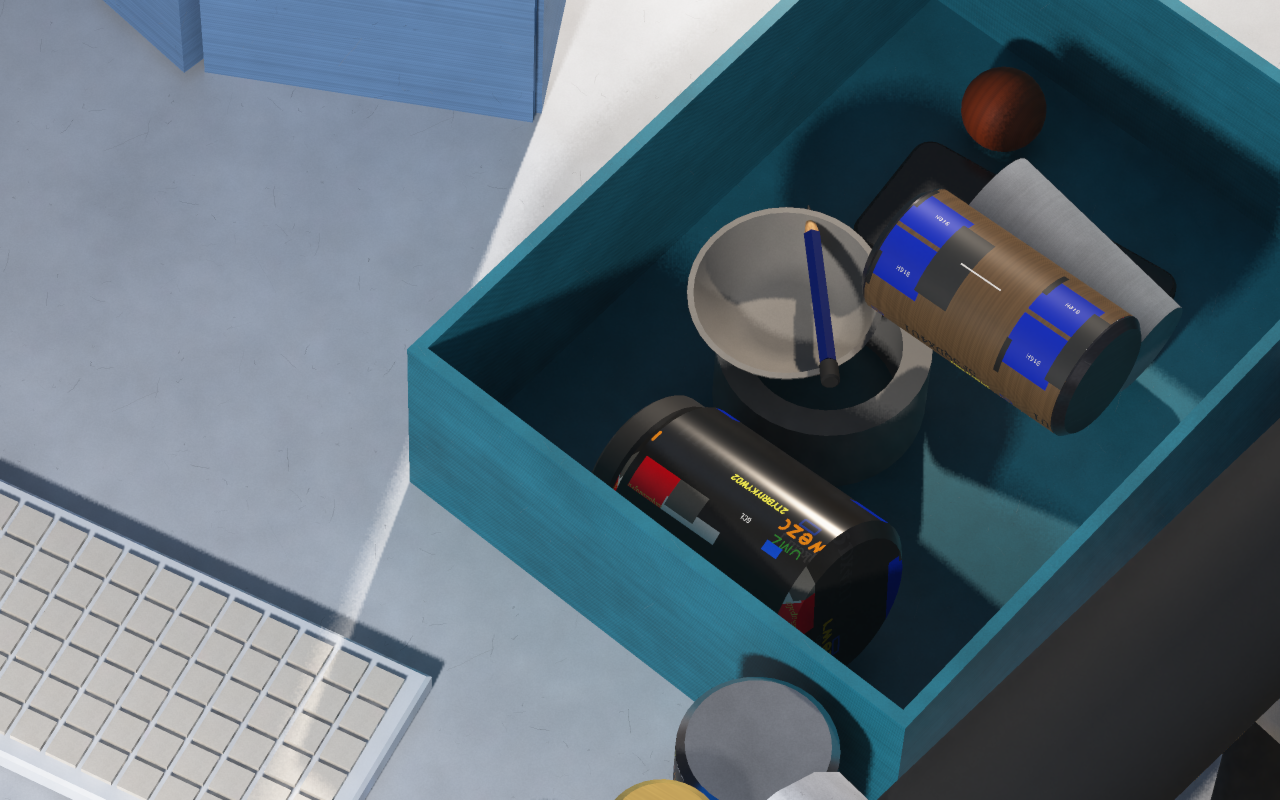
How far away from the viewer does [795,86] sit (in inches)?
103.34

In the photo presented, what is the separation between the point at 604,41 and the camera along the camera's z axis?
2.690m

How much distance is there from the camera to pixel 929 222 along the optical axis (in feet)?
8.084

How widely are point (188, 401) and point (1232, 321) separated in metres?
0.517

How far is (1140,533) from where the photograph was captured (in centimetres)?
247.2

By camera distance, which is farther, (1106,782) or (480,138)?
(480,138)

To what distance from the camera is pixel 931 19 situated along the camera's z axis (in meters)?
2.699

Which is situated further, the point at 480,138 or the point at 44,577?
the point at 480,138

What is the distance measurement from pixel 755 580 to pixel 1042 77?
1.299 ft

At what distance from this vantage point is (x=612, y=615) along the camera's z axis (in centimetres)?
248.8

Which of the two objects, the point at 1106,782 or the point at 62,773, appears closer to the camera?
the point at 1106,782

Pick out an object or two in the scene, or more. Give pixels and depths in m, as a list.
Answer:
- ball [1003, 109]: 2.623 m
- jar [759, 519]: 2.421 m

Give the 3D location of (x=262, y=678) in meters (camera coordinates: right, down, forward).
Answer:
(-0.177, 0.131, 2.470)

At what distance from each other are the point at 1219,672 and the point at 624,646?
0.491 metres

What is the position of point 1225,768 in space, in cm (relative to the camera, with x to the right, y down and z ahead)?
(26.5, 16.7, 238.5)

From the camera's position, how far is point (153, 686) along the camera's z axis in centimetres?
246.6

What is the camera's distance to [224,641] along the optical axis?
2.480m

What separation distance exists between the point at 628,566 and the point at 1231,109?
39.7 cm
